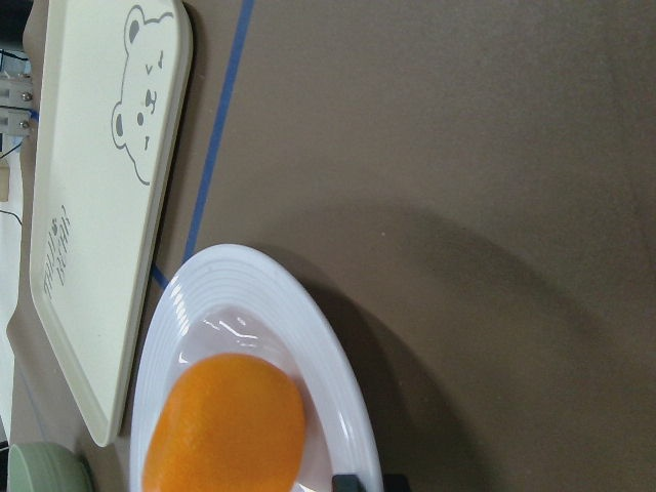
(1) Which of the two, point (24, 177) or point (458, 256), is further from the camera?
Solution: point (24, 177)
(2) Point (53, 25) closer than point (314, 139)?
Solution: no
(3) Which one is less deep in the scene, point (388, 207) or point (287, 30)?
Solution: point (388, 207)
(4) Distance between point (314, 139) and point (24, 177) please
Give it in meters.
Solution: 0.523
